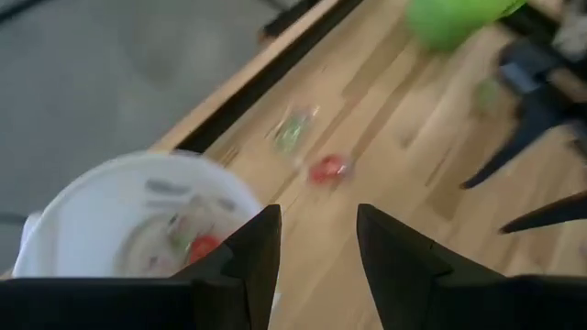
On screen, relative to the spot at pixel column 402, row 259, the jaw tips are higher.
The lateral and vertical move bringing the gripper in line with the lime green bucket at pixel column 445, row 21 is 197 millimeters right and 107 millimeters up.
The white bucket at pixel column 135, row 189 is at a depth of 224 millimeters.
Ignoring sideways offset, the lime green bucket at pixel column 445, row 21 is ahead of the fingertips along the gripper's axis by 359 millimeters.
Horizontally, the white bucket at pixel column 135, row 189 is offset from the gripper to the left.
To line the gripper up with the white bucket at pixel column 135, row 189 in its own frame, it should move 132 millimeters left and 37 millimeters down.
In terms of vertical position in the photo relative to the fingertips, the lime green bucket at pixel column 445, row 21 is further up.
